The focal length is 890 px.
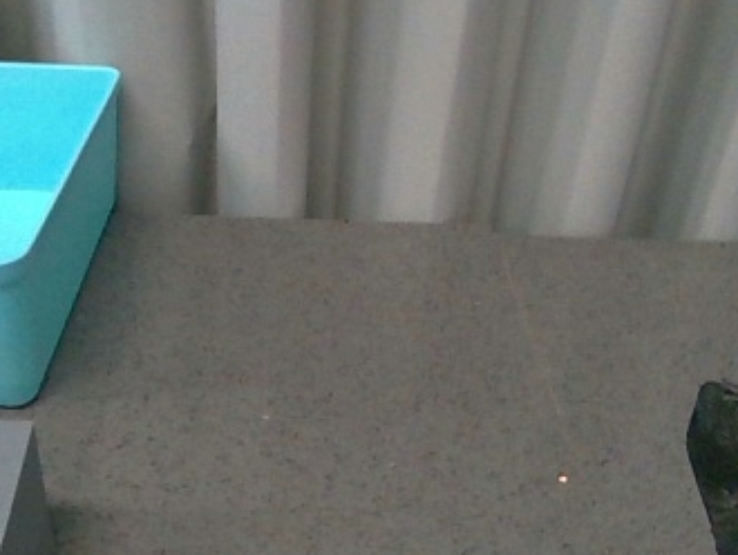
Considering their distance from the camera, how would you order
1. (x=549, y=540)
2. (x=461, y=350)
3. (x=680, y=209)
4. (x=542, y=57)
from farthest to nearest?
(x=680, y=209), (x=542, y=57), (x=461, y=350), (x=549, y=540)

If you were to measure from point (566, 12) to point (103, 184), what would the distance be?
0.333 metres

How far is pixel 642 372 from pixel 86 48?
0.409 metres

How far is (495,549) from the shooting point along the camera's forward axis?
428 mm

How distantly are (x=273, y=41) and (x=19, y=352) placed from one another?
264mm

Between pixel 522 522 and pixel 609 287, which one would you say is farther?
pixel 609 287

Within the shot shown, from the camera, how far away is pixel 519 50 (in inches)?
25.56

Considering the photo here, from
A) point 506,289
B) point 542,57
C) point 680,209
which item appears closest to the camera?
point 506,289

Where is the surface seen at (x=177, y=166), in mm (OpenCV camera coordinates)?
(-144, -83, 654)

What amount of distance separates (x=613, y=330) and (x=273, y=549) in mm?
267

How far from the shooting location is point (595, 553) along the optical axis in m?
0.433

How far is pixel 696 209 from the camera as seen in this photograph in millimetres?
690

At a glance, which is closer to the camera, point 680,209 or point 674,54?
point 674,54

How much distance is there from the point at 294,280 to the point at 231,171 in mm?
109

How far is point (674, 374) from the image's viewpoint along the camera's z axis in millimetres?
544

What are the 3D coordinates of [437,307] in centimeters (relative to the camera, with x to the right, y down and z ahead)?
(4.1, 1.8, 57.5)

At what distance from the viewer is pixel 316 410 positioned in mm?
487

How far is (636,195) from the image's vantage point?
0.700 metres

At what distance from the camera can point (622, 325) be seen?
1.903 ft

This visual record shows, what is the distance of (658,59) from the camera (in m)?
0.611

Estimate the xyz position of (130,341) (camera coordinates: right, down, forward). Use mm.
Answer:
(-140, 38, 516)

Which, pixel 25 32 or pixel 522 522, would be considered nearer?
pixel 522 522

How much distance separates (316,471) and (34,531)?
0.146 metres
